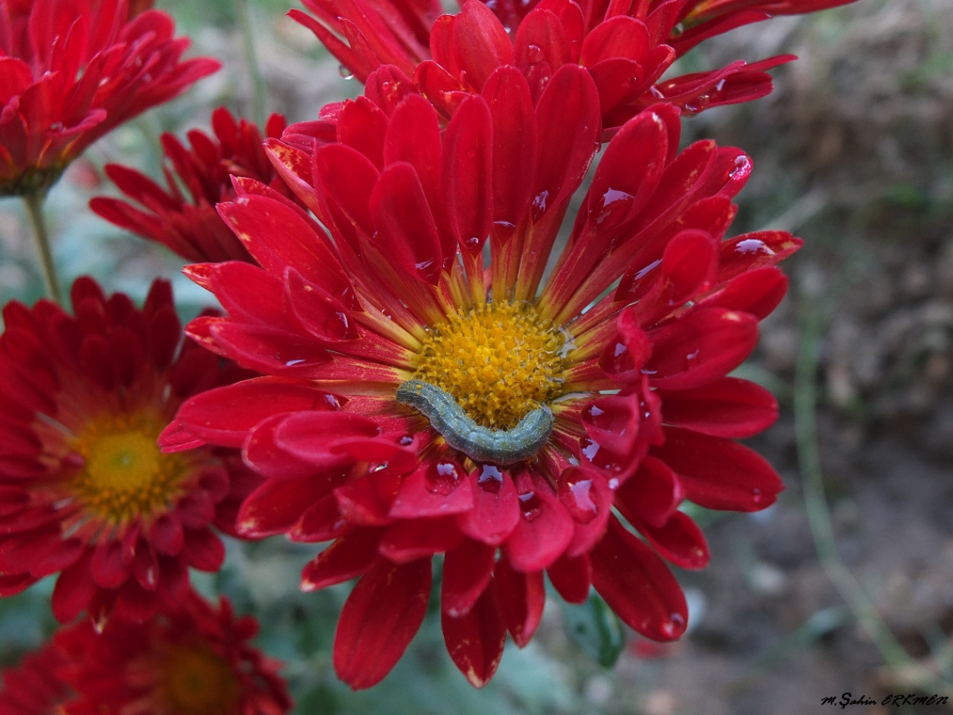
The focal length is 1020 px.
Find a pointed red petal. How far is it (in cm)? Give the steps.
Position in the image: (719, 471)
Endpoints: (654, 447), (777, 497)
Size in the image = √((777 − 654)² + (497 − 447)²) = 133 px
Real size ≈ 1.2 cm
Depth = focal length × real size ÷ size in the image = 1020 × 1.2 ÷ 133 = 9.2 cm
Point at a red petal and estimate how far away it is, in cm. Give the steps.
Position in the image: (247, 406)
Endpoints: (179, 421), (326, 393)
Size in the image = √((326 − 179)² + (421 − 393)²) = 150 px
Real size ≈ 1.4 cm
Depth = focal length × real size ÷ size in the image = 1020 × 1.4 ÷ 150 = 9.5 cm
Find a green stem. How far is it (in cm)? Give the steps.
Position in the image: (43, 243)
Endpoints: (33, 192), (56, 302)
Size in the image = √((56 − 33)² + (302 − 192)²) = 112 px
Real size ≈ 1.4 cm
Depth = focal length × real size ÷ size in the image = 1020 × 1.4 ÷ 112 = 12.8 cm
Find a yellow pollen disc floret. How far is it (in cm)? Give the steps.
Position in the image: (496, 361)
Endpoints: (421, 355), (560, 367)
Size in the image = √((560 − 421)² + (367 − 355)²) = 140 px
Real size ≈ 1.6 cm
Depth = focal length × real size ÷ size in the image = 1020 × 1.6 ÷ 140 = 11.7 cm
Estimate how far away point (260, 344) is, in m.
0.095
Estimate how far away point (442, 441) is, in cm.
11.1
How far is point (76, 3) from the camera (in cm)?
11.8
